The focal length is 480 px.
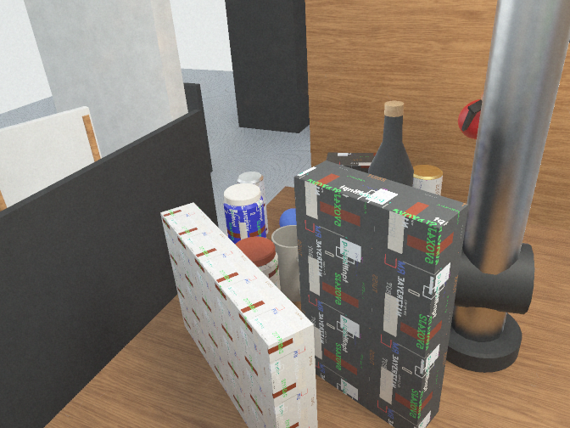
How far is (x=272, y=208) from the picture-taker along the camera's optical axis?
1.112 m

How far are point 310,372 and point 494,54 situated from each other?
1.232 feet

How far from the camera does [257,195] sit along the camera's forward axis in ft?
2.838

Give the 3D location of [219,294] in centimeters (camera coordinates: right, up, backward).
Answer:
(-7.3, -9.0, -53.8)

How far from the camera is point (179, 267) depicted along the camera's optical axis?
0.680 m

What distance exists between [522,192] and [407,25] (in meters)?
0.682

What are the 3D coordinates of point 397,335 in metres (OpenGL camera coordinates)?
(0.123, -0.133, -0.528)

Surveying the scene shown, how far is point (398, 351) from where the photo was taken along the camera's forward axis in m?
0.538

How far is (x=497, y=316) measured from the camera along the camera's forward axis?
646mm

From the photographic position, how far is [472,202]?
1.918 ft

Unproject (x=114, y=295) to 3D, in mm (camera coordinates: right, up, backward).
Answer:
(-370, -176, -1049)

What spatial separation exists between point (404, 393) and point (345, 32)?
88.3 cm

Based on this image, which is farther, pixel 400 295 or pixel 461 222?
pixel 400 295

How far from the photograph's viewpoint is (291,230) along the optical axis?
82.9cm

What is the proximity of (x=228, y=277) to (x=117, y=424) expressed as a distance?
0.892 feet

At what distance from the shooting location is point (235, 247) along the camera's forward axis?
589 mm

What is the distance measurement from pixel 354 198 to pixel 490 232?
0.657 ft

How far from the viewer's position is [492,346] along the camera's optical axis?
25.97 inches

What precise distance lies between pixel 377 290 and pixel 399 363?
0.092 m
